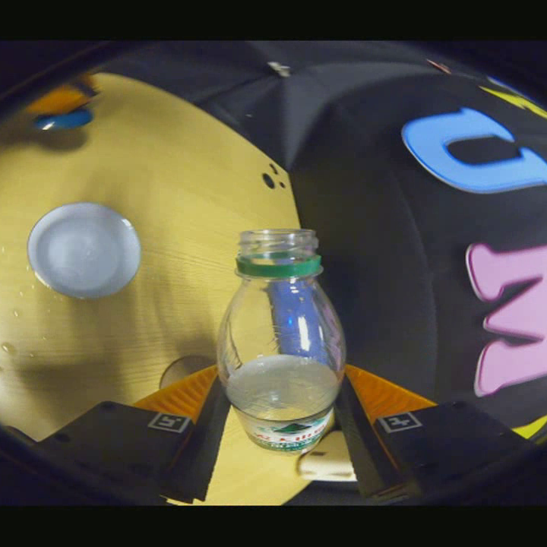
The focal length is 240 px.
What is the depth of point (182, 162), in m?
0.276
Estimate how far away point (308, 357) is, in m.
0.094
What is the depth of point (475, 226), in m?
0.321
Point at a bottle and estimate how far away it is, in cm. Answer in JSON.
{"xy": [279, 340], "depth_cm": 9.2}
